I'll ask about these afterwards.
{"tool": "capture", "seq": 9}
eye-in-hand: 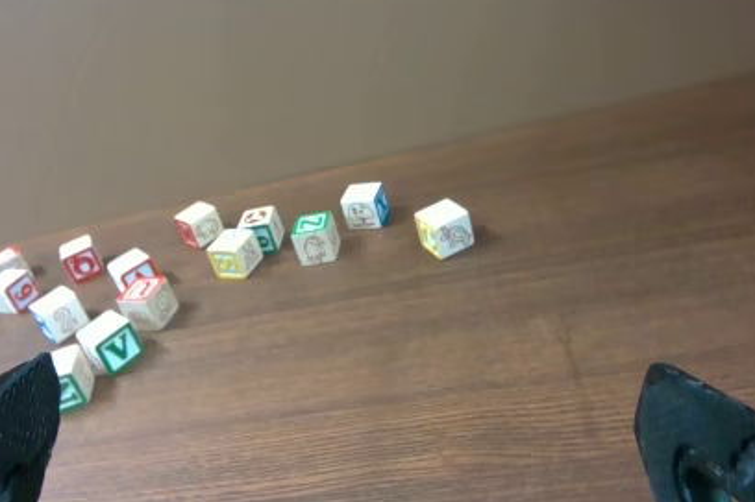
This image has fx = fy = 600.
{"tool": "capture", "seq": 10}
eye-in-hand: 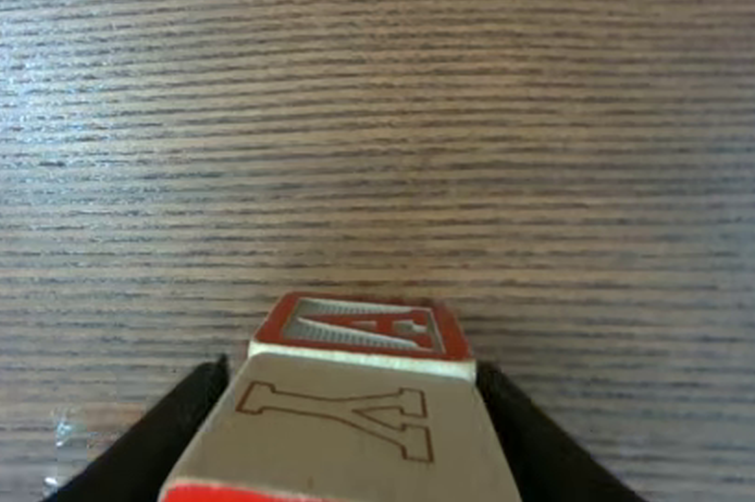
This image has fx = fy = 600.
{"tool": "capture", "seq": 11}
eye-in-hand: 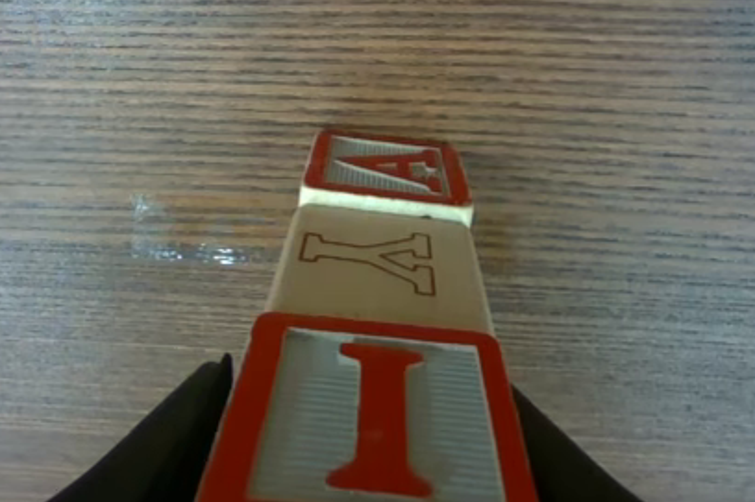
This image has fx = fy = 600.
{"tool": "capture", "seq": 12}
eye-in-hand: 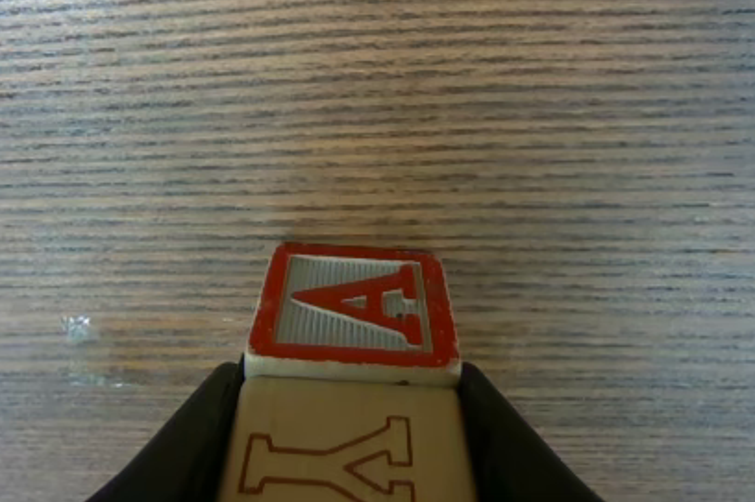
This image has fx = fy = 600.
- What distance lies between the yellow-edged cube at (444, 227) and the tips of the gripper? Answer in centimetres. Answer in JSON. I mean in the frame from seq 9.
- {"value_cm": 34.8}
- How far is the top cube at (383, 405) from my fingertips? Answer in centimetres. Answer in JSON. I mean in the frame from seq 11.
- {"value_cm": 3.0}
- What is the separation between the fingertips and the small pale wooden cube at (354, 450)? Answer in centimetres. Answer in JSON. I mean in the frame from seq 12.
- {"value_cm": 2.5}
